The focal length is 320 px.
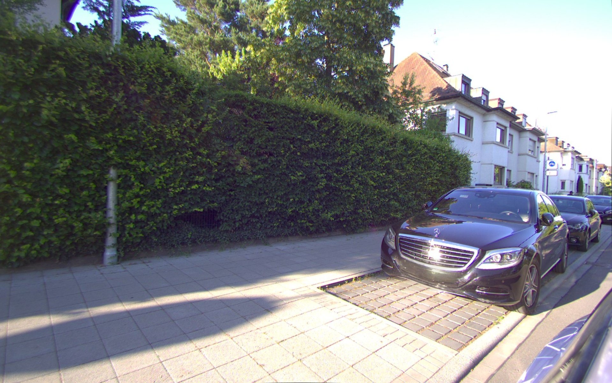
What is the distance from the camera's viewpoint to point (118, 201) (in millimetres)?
4732

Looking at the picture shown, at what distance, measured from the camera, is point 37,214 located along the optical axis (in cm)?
415

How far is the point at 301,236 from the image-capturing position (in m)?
7.42

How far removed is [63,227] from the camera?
14.3 ft

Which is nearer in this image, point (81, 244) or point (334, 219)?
point (81, 244)

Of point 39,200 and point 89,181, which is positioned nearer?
point 39,200

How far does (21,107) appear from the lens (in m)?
3.82

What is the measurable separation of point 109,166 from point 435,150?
393 inches

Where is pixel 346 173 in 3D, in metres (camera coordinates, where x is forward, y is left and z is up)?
(7.87, -1.10, 0.35)

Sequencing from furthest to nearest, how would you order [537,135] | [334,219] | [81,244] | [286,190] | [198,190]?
[537,135]
[334,219]
[286,190]
[198,190]
[81,244]

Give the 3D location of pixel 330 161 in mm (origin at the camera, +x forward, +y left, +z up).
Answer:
(7313, -653, 582)

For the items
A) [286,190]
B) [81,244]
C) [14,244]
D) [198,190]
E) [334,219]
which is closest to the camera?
[14,244]

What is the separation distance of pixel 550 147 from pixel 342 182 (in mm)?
47466

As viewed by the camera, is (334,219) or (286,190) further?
(334,219)

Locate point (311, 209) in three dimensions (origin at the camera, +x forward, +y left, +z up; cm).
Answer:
(723, -22, -48)

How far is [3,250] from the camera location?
3.94m

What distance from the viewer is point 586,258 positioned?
7.27 m

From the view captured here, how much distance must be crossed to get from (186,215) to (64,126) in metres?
2.40

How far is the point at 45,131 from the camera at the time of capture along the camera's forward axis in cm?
401

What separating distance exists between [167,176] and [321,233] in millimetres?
4023

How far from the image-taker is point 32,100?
389 centimetres

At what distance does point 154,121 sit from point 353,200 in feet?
16.7

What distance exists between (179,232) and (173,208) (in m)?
0.49
